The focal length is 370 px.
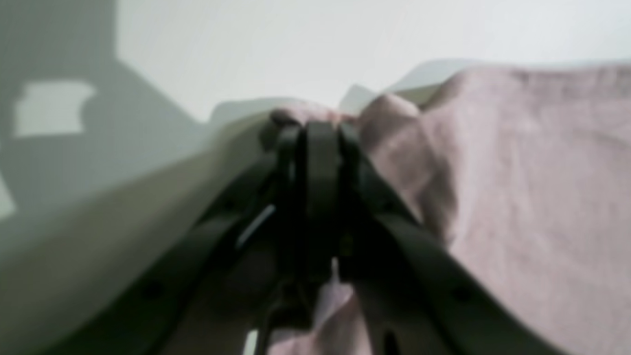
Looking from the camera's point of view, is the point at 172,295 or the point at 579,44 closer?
the point at 172,295

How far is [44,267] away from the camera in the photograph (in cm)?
11.2

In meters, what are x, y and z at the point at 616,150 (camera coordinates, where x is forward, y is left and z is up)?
(0.166, -0.135, 0.012)

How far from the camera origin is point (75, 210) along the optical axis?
112 millimetres

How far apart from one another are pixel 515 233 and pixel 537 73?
66 mm

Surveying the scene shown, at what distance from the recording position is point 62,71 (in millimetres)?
108

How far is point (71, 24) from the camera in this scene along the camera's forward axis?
0.11m

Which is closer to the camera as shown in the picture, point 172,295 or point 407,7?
point 172,295

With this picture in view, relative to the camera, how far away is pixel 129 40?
11.1 cm

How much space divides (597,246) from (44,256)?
21.6 centimetres

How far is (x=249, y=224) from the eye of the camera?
0.08 meters

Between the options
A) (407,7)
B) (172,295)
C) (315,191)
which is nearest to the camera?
(172,295)

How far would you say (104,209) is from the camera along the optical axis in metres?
0.12

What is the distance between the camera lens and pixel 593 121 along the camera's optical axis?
0.528 feet

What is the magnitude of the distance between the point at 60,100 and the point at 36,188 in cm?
2.7

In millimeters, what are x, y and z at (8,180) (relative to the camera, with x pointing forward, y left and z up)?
(107, 88, -1)

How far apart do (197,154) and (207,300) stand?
0.06 m

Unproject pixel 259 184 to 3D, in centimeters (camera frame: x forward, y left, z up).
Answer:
(9.2, 1.4, -0.2)

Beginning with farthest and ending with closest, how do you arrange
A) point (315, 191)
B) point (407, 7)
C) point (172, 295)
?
point (407, 7)
point (315, 191)
point (172, 295)

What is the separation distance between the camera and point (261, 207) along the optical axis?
0.286ft

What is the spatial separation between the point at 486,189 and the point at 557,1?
0.08 meters

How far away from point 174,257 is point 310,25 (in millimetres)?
89
